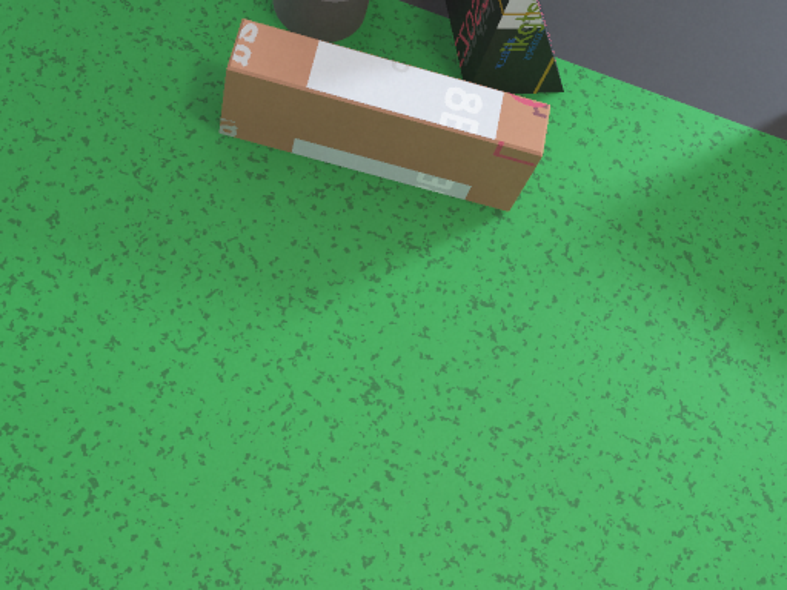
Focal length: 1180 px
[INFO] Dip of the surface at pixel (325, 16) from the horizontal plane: 90 deg
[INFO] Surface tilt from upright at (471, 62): 0 deg
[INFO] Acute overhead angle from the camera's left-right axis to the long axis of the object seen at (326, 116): 11 deg
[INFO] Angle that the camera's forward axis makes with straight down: 27 deg
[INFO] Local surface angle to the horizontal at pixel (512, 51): 90 deg
